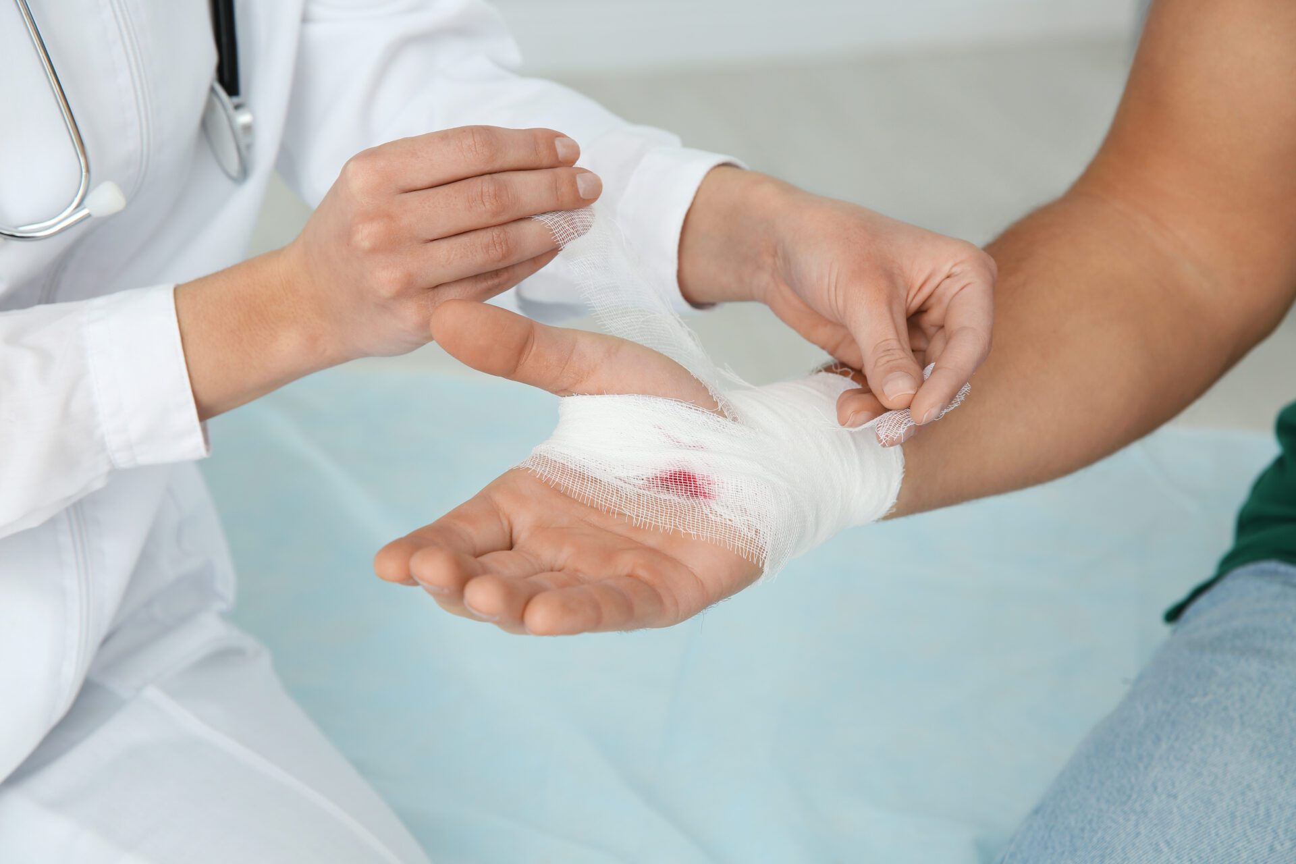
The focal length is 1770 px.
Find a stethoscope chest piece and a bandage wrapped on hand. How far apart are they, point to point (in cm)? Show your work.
Stethoscope chest piece: at (228, 131), depth ≈ 75.9 cm
Bandage wrapped on hand: at (717, 447), depth ≈ 68.5 cm
Offset across the image ≈ 24.6 cm
Depth offset = 75.9 - 68.5 = 7.4 cm
Straight-line distance = √(offset across the image² + depth offset²) = √(24.6² + 7.4²) = 25.7 cm
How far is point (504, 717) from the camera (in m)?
0.890
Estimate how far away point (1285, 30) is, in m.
0.794
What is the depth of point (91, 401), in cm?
68.0
